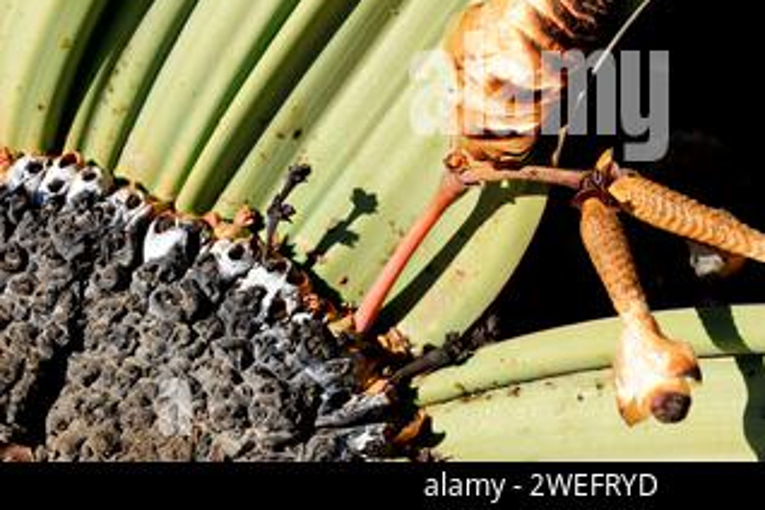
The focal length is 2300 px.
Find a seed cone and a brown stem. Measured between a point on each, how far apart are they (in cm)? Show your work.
Seed cone: pixel (739, 236), depth ≈ 45.3 cm
Brown stem: pixel (407, 248), depth ≈ 49.4 cm
Offset across the image ≈ 6.8 cm
Depth offset = 49.4 - 45.3 = 4.1 cm
Distance = sqrt(offset across the image^2 + depth offset^2) = sqrt(6.8^2 + 4.1^2) = 7.9 cm
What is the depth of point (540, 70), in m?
0.454
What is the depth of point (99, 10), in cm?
50.2
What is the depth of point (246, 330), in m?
0.497
